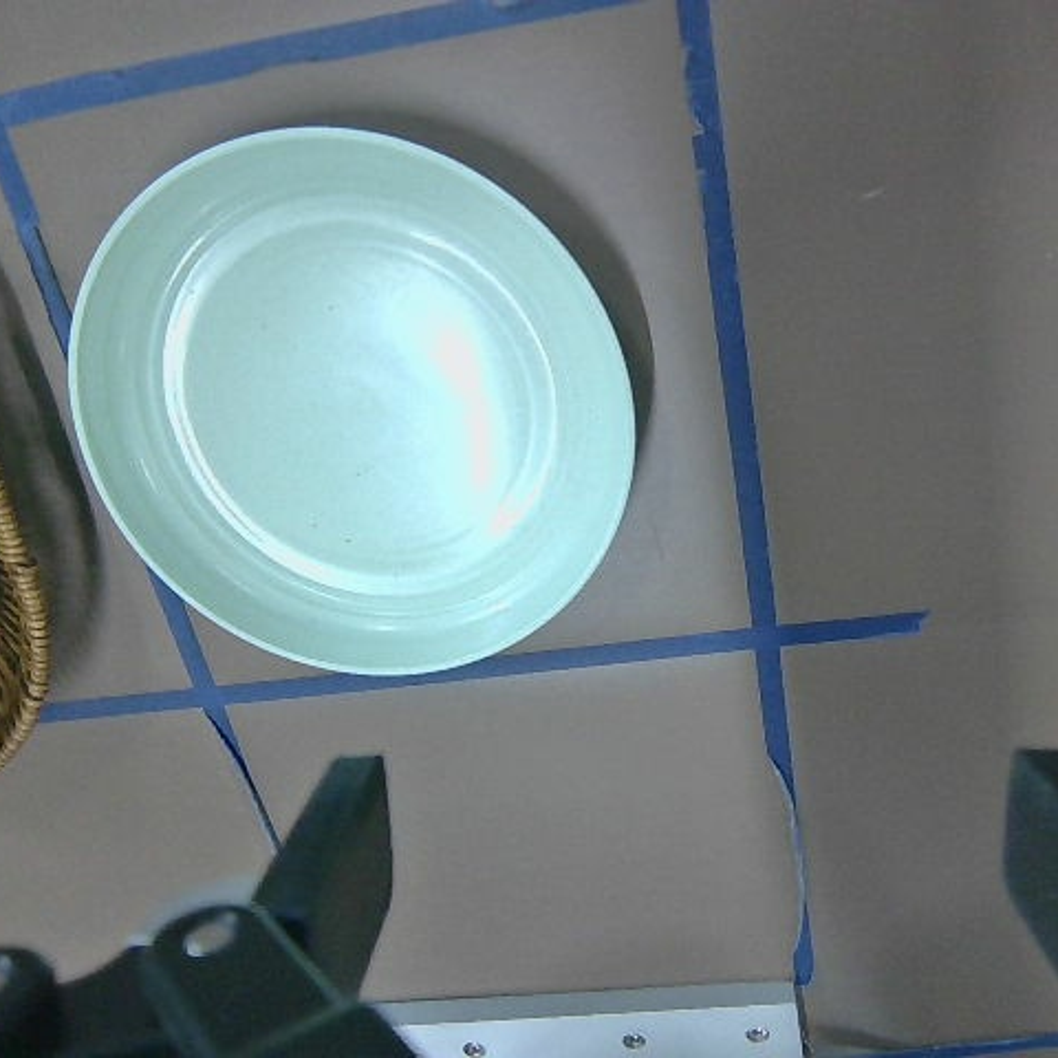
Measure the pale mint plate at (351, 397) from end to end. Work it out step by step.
Real size ≈ 19.5 cm
Endpoints: (144, 192), (558, 607)
Size in pixels = √((558 - 144)² + (607 - 192)²) = 586 px
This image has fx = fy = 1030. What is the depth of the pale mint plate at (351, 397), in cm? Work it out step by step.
Distance from the camera = focal length × real size / size in pixels = 1030 × 19.5 / 586 = 34.3 cm
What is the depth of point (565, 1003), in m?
0.502
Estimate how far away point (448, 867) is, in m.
0.473
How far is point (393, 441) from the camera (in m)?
0.376
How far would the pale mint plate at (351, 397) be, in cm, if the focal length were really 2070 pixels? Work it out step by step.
Distance from the camera = focal length × real size / size in pixels = 2070 × 19.5 / 586 = 68.9 cm
